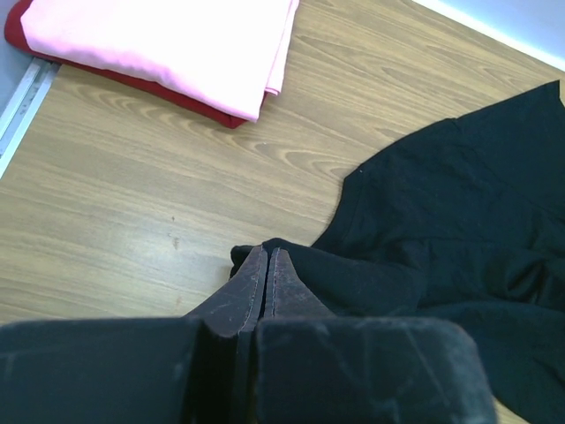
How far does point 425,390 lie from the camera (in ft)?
0.096

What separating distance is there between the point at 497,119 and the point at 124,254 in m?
0.518

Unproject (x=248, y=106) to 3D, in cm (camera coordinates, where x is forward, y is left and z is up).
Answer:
(34.6, 3.7, 11.1)

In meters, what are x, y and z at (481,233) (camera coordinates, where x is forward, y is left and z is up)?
(0.435, -0.249, -0.021)

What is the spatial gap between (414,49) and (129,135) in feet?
1.327

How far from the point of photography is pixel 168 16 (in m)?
0.342

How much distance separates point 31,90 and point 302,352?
0.455 metres

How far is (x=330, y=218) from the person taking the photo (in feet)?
1.291

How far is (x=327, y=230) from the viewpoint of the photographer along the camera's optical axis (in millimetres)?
387

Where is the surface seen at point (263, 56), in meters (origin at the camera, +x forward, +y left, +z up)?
(0.363, 0.023, 0.170)

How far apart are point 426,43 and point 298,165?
291mm

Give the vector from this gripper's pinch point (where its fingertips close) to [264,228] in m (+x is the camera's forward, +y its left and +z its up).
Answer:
(0.222, 0.016, 0.004)

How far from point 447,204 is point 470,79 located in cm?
21.2

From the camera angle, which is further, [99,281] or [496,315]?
[496,315]

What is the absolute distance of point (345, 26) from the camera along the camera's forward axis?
0.470 m

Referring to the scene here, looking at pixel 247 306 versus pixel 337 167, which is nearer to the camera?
pixel 247 306

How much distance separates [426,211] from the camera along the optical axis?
1.388ft

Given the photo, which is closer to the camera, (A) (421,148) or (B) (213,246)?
(B) (213,246)

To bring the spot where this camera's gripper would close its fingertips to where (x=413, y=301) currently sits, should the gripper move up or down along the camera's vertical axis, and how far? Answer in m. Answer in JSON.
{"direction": "down", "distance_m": 0.075}

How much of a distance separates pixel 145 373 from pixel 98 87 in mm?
411

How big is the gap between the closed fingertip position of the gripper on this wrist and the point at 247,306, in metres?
0.067

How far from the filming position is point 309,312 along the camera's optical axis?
0.079 meters

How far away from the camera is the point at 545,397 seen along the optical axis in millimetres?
405

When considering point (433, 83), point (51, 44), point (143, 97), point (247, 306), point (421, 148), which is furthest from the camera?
point (433, 83)

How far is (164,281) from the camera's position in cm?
33.5

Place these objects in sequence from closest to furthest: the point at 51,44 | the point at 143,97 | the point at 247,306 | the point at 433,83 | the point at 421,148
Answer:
the point at 247,306 < the point at 51,44 < the point at 143,97 < the point at 421,148 < the point at 433,83

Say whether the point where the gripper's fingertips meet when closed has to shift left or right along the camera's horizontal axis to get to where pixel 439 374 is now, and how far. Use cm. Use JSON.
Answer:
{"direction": "right", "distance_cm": 1.9}
